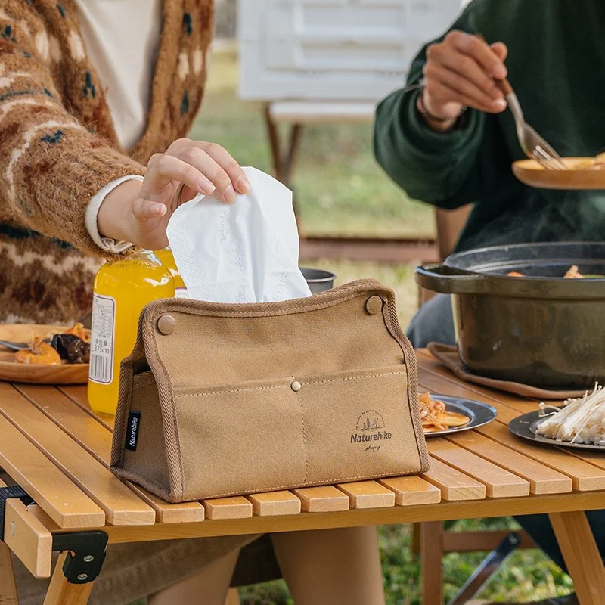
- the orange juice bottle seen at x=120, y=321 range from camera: 1.46 m
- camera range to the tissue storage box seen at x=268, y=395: 1.27 m
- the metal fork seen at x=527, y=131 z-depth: 2.03 m
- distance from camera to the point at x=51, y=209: 1.51 m
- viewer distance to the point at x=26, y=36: 1.68 m
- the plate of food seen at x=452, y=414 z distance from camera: 1.46 m
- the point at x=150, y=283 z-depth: 1.47 m
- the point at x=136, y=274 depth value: 1.47 m
